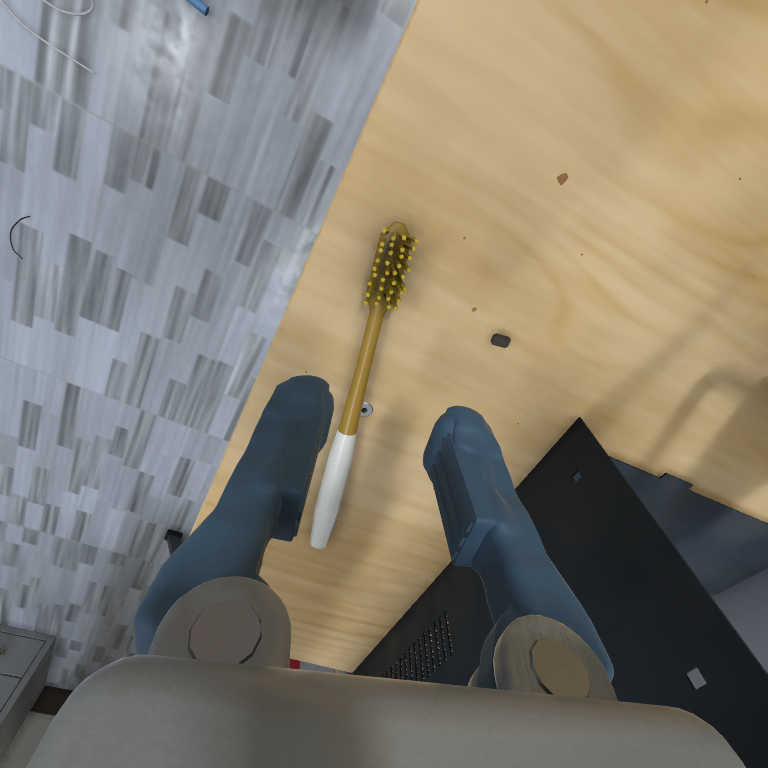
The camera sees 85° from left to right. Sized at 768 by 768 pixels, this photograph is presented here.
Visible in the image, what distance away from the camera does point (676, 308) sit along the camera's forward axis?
0.577 ft

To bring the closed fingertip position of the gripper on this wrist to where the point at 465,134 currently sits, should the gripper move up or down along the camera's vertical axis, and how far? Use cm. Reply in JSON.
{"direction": "up", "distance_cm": 9.7}

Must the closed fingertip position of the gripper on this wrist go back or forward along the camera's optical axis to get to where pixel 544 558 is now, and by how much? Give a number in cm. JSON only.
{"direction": "back", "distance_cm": 3.7}

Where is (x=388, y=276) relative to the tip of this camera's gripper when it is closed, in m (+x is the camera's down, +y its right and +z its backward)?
(-0.054, 0.003, -0.039)

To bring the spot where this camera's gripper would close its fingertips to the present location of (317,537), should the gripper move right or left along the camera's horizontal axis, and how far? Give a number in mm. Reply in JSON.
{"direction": "left", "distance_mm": 36}

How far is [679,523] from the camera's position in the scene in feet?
0.798

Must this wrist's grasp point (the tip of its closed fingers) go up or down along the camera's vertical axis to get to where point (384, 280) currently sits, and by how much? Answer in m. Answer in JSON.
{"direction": "up", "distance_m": 0.050}

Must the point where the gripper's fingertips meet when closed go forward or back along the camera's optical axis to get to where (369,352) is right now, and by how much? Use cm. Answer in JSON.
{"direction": "forward", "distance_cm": 5.5}

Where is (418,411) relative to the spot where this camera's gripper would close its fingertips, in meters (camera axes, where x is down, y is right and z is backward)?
(0.001, 0.018, -0.078)

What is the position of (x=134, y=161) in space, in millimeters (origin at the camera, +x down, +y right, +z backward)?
(-411, -461, -772)

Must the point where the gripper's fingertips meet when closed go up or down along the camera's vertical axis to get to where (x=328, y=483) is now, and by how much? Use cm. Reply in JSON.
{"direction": "down", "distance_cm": 3.9}

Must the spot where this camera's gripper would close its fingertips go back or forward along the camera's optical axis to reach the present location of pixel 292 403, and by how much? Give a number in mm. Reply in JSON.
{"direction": "back", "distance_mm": 19}

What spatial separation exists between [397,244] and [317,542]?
0.554ft

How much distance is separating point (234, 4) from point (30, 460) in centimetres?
118.1

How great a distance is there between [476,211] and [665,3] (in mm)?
77

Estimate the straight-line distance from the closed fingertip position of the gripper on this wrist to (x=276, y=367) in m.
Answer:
0.081

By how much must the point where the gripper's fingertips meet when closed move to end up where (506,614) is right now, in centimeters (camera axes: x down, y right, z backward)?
(3.0, 2.3, 4.7)

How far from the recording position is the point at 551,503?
19.8cm

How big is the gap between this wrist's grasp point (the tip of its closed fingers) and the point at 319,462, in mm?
102

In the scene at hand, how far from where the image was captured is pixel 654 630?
135 millimetres
